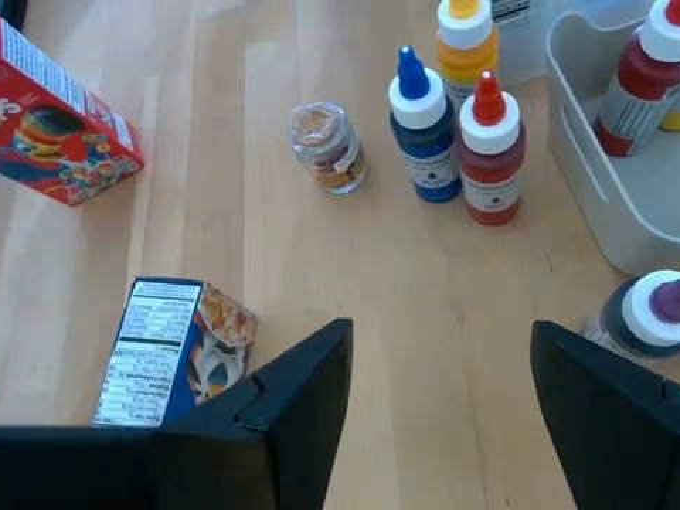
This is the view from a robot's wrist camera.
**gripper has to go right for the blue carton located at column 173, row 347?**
No.

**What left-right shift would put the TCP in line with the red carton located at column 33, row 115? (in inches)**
Left 10 inches.

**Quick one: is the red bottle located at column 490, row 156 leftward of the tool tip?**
No.

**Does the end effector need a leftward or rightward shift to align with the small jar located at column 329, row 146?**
Left.

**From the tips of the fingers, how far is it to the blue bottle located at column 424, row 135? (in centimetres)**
About 15 centimetres.

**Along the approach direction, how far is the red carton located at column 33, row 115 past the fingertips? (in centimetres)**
About 21 centimetres.

